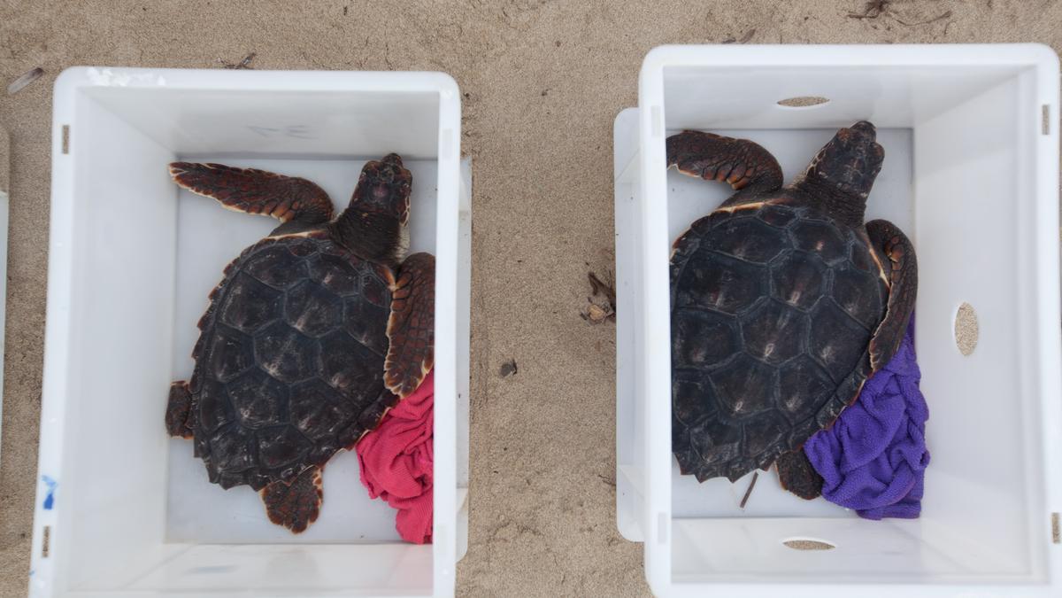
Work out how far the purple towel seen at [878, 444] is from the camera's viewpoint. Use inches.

about 33.5 inches

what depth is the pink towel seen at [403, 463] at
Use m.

about 0.844 meters

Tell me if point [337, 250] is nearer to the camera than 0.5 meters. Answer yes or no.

no

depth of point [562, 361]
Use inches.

about 36.7 inches

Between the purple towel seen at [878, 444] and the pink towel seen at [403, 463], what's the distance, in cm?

about 55.9 centimeters

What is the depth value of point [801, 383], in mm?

about 819 millimeters

